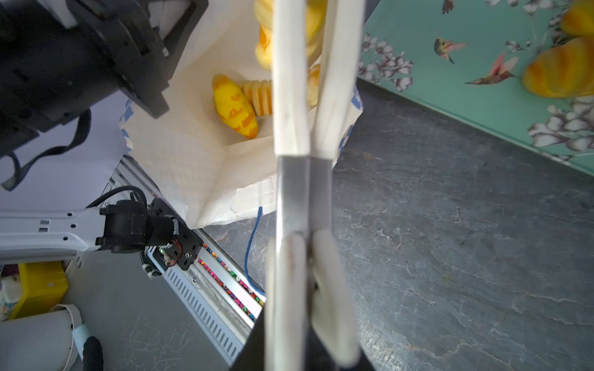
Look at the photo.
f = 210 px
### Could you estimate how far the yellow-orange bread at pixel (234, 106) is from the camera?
37.5 cm

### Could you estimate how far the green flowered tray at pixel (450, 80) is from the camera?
34.7 cm

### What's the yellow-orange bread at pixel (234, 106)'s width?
5.9 cm

